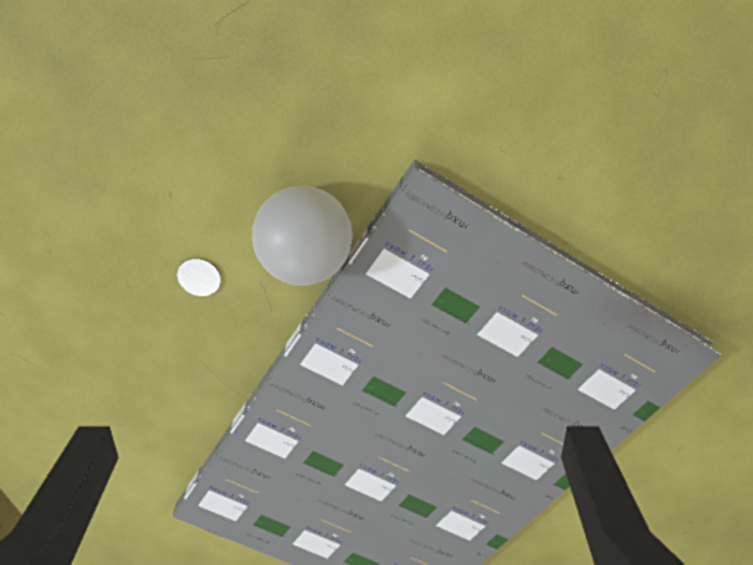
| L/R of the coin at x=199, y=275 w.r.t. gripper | left |
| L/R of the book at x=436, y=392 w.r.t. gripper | right |
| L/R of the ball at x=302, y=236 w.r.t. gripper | left |
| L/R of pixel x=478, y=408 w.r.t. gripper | right |
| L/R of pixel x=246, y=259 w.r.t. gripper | left |
